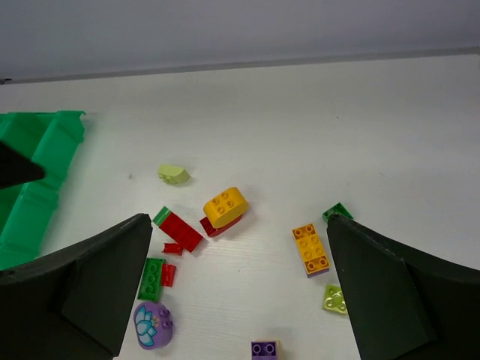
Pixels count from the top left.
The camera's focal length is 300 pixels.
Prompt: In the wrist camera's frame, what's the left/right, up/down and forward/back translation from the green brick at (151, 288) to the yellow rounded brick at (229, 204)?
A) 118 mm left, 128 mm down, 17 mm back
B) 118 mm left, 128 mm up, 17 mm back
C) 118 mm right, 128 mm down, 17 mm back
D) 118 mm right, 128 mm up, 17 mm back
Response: D) 118 mm right, 128 mm up, 17 mm back

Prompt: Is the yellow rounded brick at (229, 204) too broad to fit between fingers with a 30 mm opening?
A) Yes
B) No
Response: A) Yes

